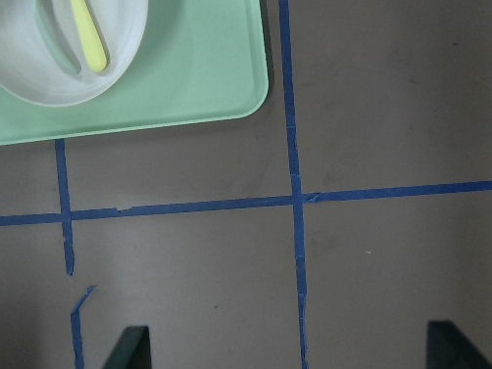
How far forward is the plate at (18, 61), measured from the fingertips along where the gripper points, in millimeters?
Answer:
322 millimeters
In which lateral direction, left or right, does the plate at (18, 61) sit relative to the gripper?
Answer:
left
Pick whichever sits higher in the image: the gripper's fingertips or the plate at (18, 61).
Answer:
the plate at (18, 61)
